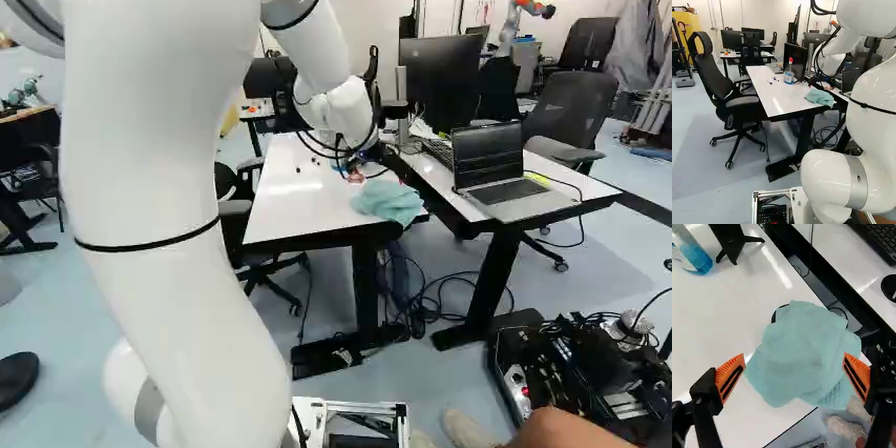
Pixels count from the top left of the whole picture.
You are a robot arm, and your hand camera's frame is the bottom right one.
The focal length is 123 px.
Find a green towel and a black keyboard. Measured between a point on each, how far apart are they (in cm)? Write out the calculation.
Green towel: at (800, 349), depth ≈ 23.2 cm
Black keyboard: at (874, 230), depth ≈ 33.8 cm
Difference in the image plane ≈ 38.6 cm
Depth difference = 33.8 - 23.2 = 10.6 cm
Straight-line distance = sqrt(difference in the image plane^2 + depth difference^2) = sqrt(38.6^2 + 10.6^2) = 40.0 cm
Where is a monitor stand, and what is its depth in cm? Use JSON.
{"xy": [728, 232], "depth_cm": 25.1}
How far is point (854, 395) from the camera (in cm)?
93.8
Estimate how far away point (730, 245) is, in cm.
26.8
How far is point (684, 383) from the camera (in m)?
0.265
